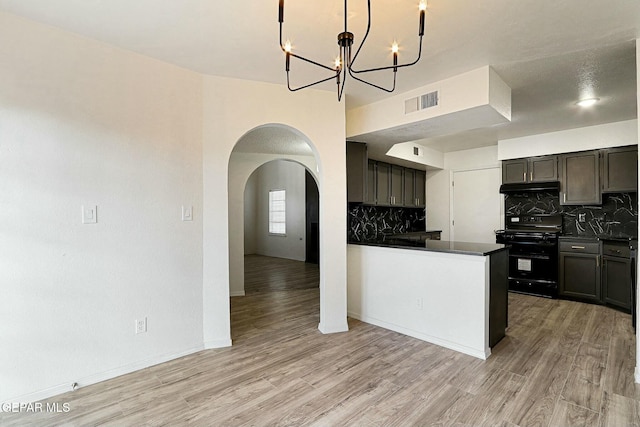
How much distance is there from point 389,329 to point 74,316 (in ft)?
9.49

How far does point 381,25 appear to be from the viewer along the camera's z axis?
216 cm

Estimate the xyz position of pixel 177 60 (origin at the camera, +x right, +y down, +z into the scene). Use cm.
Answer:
(-122, -131, 269)

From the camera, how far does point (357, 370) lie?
2.59 m

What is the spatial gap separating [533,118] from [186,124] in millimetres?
4269

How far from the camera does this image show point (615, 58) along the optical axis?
8.49 feet

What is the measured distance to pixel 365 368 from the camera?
2619mm

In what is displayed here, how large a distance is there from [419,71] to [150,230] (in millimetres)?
2741

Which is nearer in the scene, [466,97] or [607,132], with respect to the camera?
[466,97]

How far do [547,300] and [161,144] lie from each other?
540 cm

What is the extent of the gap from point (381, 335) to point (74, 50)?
12.0 ft

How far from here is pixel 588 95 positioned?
3375mm

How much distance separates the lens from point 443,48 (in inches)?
95.9

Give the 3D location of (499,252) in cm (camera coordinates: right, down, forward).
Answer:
(177, 38, 309)

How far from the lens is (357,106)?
3.78 meters

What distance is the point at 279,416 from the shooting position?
2.01 metres

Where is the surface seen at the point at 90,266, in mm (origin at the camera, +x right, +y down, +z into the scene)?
(-1732, 400, 2369)

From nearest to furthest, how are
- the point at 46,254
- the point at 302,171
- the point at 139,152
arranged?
the point at 46,254
the point at 139,152
the point at 302,171

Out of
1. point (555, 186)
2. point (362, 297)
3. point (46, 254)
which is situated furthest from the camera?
point (555, 186)

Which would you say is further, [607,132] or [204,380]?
[607,132]

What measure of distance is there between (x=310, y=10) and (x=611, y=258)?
490 cm

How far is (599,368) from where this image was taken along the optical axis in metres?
2.58

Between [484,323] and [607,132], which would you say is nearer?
[484,323]
